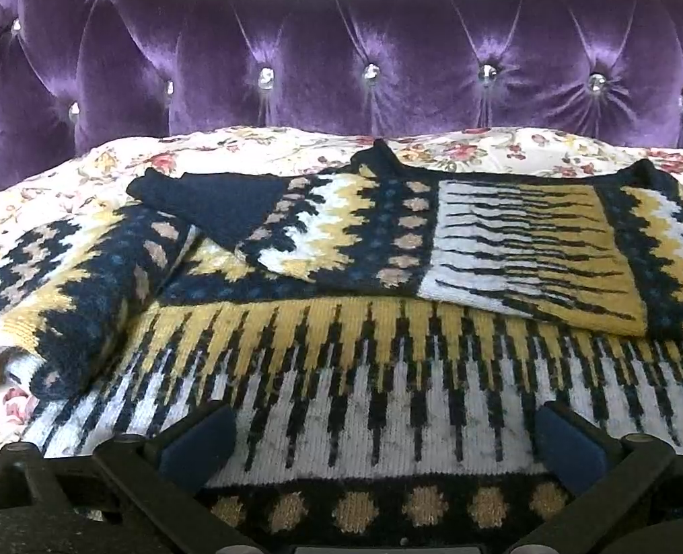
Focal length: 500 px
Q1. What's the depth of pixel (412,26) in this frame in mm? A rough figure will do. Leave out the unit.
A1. 358

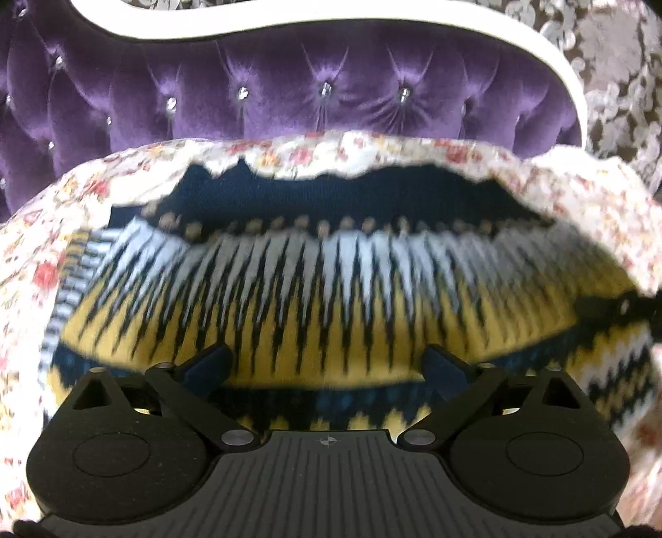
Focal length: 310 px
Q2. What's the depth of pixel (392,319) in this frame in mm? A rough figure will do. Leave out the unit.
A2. 143

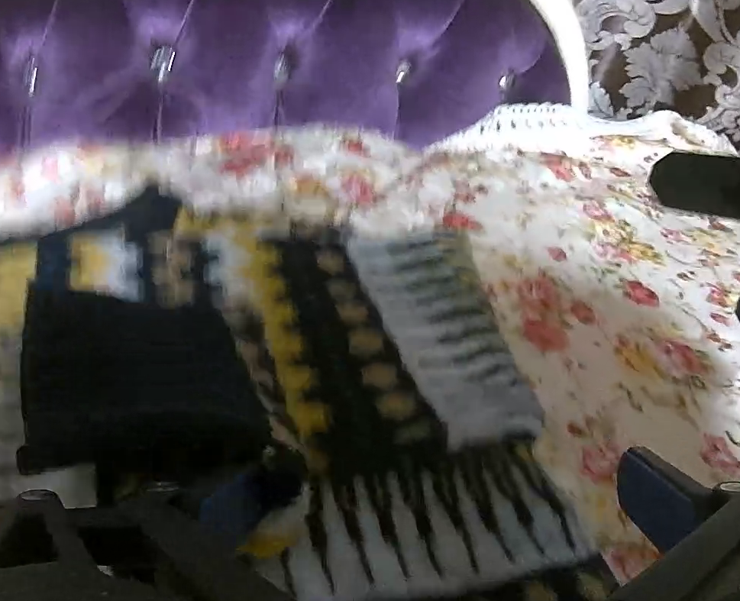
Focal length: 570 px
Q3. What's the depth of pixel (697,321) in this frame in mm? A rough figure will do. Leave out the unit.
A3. 269

